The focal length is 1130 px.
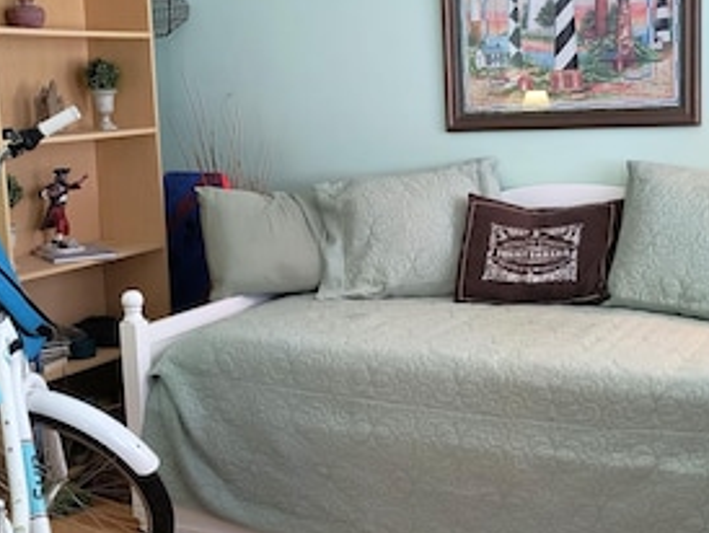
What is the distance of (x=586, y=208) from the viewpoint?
3.33 meters

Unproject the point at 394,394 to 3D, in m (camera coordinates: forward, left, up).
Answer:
(2.79, -0.10, -0.32)

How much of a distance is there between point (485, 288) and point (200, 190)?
0.99 metres

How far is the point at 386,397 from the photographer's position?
2.80m

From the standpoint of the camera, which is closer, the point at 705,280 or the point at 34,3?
the point at 705,280

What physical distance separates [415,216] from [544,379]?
1.01 meters

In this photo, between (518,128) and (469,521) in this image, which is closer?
(469,521)

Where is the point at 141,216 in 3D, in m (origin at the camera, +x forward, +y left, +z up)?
(4.03, 0.75, 0.18)

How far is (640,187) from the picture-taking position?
322cm

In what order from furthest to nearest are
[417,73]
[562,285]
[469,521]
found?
1. [417,73]
2. [562,285]
3. [469,521]

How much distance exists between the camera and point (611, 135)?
11.4 ft

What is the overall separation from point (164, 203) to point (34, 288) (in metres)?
0.53

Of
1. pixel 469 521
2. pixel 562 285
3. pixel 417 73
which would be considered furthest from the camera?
pixel 417 73

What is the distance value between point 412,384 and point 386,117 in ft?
4.49

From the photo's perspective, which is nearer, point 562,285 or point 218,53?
point 562,285

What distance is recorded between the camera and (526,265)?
3.28m

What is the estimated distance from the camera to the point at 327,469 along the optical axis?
289 cm

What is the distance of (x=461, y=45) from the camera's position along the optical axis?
3672mm

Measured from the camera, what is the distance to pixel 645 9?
3366 mm

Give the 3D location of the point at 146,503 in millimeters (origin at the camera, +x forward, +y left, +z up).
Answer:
(2877, 522, -596)

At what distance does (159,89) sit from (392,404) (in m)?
2.07

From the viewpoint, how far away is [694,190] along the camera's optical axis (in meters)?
3.09

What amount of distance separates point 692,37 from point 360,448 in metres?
1.58
